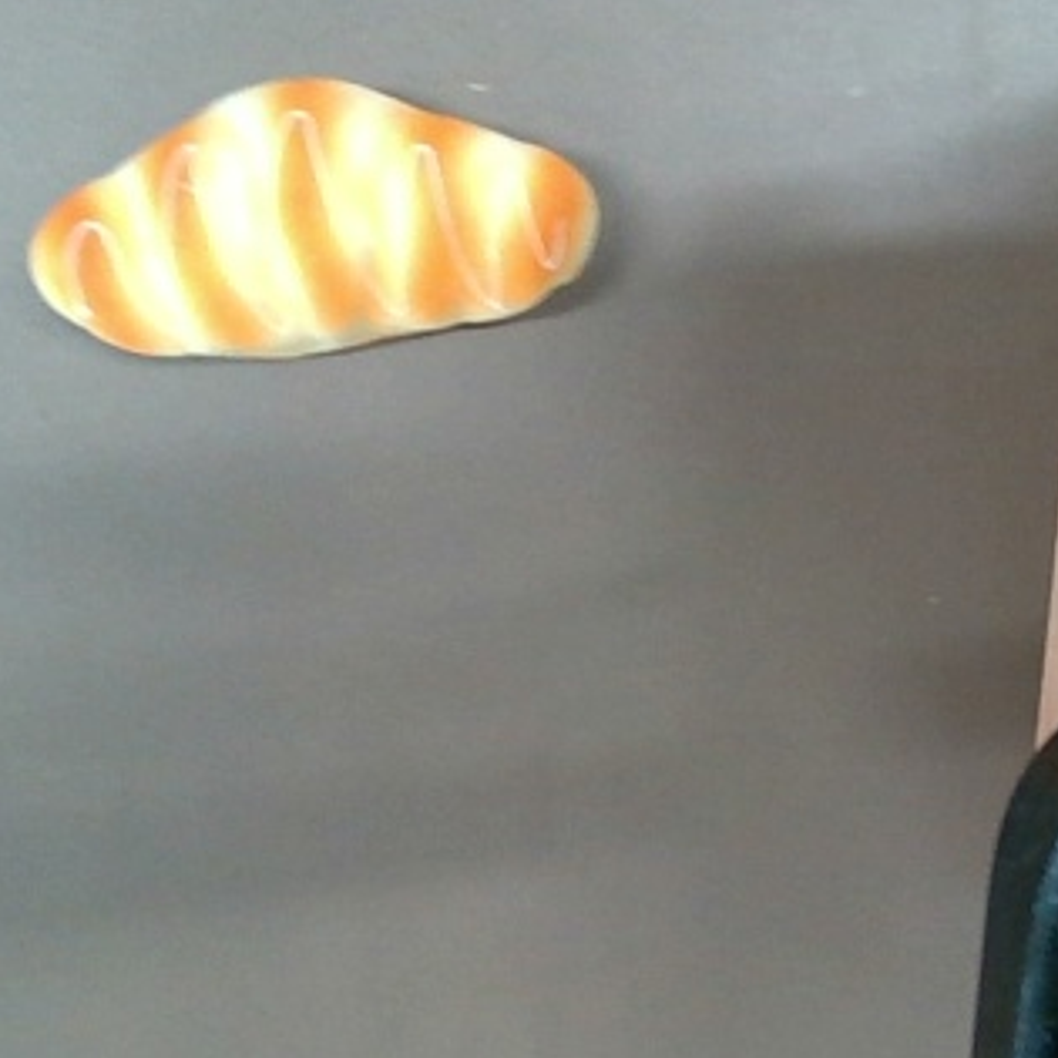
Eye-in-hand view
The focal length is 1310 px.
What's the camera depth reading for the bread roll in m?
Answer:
approx. 0.304 m
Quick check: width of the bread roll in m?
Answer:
approx. 0.063 m
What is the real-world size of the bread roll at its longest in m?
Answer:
approx. 0.134 m
